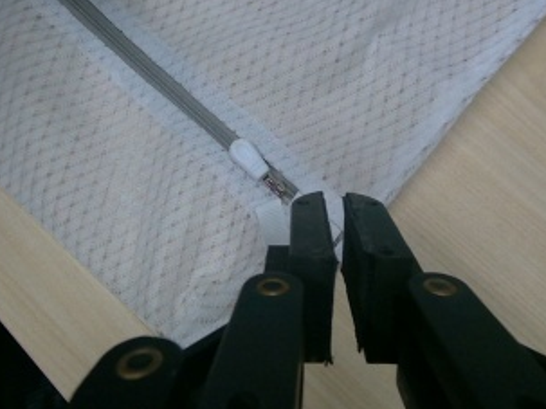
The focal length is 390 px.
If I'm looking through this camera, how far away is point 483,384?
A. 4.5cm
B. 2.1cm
A
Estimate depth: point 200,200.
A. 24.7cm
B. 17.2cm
B
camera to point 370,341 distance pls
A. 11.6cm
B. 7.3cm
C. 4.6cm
B
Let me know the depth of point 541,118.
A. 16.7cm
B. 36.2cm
A
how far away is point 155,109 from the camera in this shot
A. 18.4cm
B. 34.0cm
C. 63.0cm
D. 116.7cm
A
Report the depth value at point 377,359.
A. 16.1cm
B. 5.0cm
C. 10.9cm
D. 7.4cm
D
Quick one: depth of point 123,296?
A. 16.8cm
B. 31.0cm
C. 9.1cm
A
